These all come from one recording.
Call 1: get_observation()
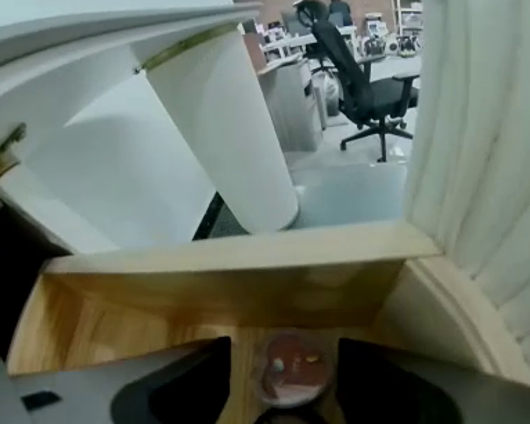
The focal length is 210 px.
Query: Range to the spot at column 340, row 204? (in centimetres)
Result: 90.3
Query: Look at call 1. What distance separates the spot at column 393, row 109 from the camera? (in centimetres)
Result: 114.2
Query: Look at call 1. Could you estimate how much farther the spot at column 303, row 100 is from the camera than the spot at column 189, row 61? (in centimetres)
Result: 106.4
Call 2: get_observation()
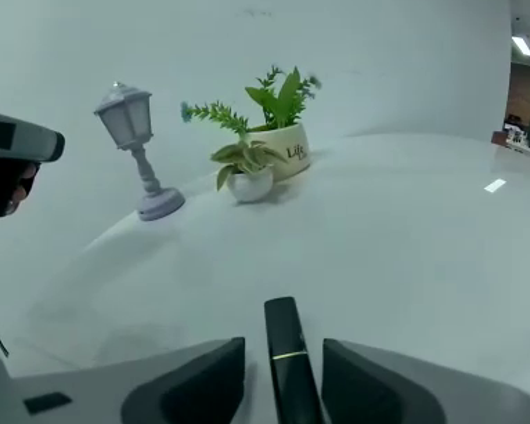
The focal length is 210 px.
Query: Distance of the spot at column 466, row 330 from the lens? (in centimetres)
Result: 8.5
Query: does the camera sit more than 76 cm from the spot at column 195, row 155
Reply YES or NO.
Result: NO
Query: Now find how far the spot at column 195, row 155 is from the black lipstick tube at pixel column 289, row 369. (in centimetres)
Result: 45.0
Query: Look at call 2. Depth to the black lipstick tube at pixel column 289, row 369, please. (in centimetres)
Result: 8.4
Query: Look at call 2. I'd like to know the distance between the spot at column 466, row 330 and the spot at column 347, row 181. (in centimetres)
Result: 24.5
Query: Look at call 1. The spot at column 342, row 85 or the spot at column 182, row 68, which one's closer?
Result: spot at column 182, row 68
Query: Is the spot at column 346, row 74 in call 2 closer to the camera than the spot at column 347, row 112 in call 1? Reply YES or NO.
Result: YES
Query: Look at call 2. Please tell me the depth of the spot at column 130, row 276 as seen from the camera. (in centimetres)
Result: 19.1
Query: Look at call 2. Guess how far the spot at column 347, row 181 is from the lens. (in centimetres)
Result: 29.8
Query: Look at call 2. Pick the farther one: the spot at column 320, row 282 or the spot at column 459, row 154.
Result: spot at column 459, row 154
